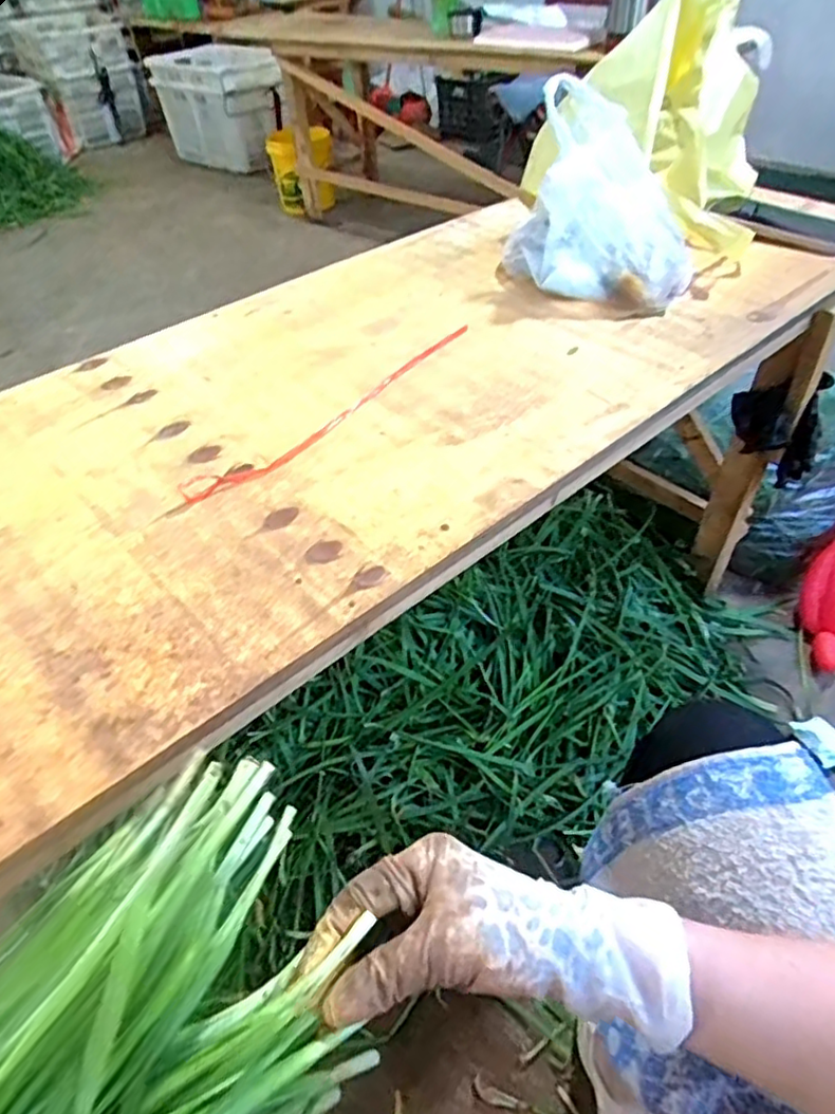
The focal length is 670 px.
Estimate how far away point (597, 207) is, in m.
0.591
